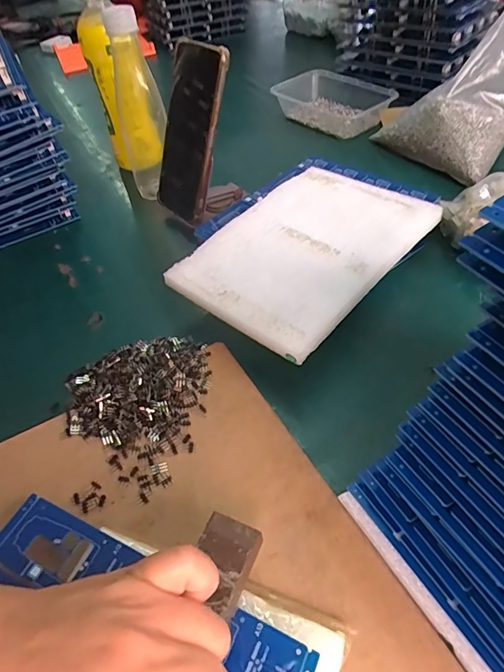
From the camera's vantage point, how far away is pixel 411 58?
66.4cm

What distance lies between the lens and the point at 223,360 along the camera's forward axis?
0.379 metres

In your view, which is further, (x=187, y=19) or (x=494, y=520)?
(x=187, y=19)

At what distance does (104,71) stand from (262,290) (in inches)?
15.42

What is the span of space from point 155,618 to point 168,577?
0.017m

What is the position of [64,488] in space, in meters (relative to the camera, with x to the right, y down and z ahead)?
(-0.130, 0.105, 0.312)

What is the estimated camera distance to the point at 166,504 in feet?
0.985

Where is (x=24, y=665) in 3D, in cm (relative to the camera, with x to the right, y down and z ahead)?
(-8.2, 11.9, 16.3)

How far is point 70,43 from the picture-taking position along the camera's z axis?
1.274 meters

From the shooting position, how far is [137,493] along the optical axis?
307mm

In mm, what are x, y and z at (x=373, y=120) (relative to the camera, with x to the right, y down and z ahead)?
(171, -304, 638)

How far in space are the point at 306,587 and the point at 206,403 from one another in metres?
0.147

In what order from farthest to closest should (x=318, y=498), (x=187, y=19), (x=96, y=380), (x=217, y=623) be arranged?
(x=187, y=19), (x=96, y=380), (x=318, y=498), (x=217, y=623)

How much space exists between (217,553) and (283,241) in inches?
10.22

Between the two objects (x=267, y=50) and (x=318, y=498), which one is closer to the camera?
(x=318, y=498)

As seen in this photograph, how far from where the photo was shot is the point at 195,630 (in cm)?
18.5

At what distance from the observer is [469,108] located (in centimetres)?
51.4

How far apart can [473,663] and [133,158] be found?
2.051ft

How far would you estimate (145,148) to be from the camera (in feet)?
2.069

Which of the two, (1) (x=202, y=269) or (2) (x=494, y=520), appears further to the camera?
(1) (x=202, y=269)

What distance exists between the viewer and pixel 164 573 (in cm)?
19.5

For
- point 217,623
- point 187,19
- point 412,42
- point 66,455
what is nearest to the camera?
point 217,623

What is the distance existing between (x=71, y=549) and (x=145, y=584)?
0.098 metres
